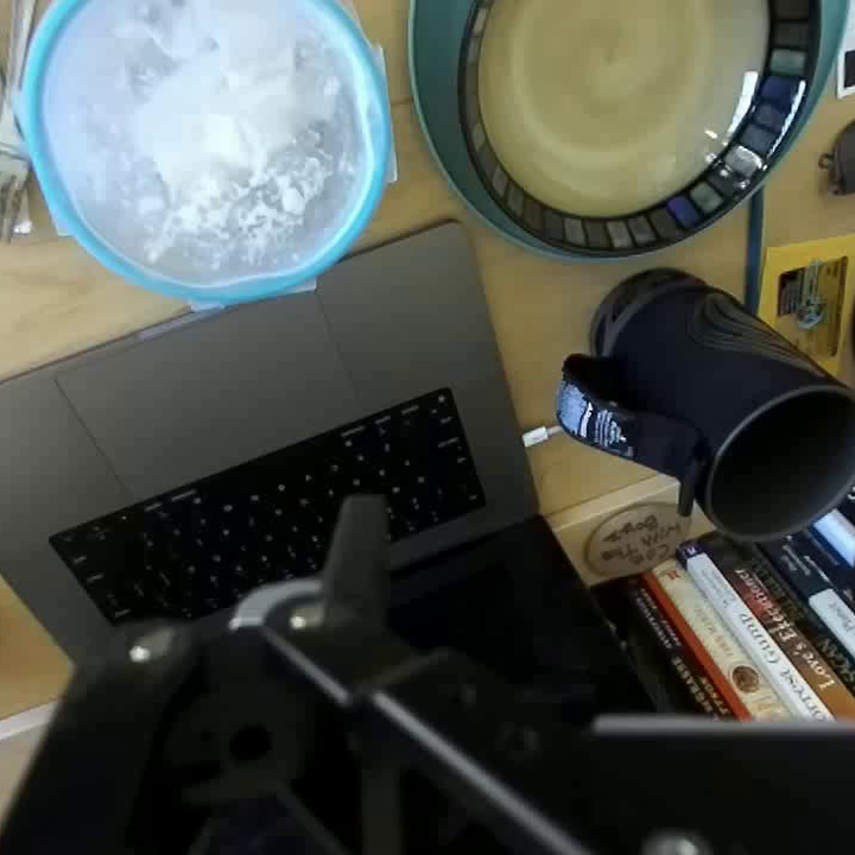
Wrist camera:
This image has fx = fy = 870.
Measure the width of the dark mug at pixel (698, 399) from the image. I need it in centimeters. About 10.3 centimetres across.
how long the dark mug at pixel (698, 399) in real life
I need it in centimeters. Estimated 18.6 centimetres.
